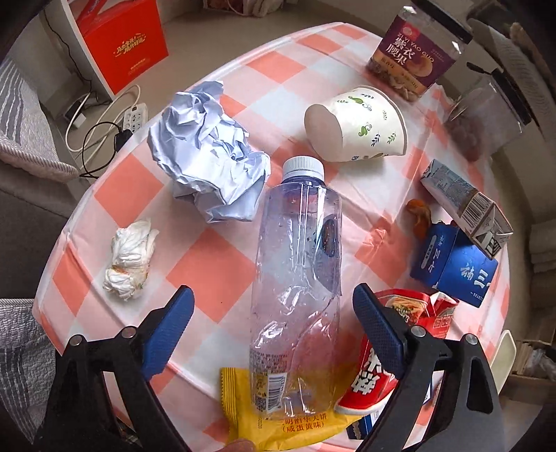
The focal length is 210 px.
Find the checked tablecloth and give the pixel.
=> 209,275
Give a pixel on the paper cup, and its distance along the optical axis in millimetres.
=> 358,125, 144mm
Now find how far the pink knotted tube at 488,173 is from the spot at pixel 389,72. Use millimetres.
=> not visible
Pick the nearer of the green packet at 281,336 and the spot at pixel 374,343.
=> not in view
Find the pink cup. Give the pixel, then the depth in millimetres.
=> not in view
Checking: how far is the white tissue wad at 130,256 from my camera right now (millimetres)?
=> approximately 121mm
